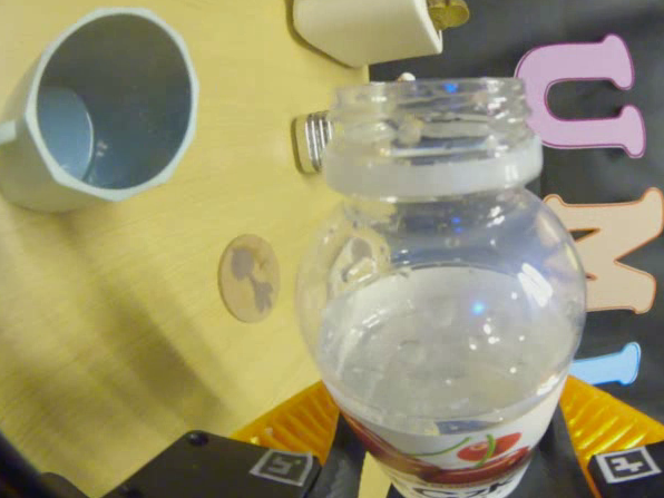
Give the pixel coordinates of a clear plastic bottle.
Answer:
(442,277)

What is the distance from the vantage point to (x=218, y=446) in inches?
3.31

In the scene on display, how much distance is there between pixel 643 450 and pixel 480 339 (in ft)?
0.19

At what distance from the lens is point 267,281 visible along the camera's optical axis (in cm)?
32.3

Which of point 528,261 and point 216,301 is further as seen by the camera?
point 216,301

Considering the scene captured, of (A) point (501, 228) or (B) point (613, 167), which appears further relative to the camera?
(B) point (613, 167)

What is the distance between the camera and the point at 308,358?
362mm

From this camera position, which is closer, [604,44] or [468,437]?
[468,437]

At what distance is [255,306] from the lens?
0.30 meters

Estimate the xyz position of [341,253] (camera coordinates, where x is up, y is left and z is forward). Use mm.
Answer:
(-1, -2, 78)

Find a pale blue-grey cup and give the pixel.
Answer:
[99,111]

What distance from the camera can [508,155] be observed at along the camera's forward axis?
0.06 meters

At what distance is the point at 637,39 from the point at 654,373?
1002 mm

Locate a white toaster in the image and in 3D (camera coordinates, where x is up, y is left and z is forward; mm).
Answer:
(368, 10), at (293, -14, 319)

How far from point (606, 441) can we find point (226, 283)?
0.26 metres

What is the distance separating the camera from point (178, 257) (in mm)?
235

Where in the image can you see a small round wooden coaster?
(249,277)

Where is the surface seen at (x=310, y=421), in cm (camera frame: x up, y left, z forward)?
(-6.3, 1.2, 10.6)

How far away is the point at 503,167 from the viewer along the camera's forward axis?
0.06 metres

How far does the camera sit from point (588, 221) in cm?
62.5

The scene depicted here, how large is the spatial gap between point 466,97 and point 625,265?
0.83 meters

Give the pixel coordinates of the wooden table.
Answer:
(106, 344)
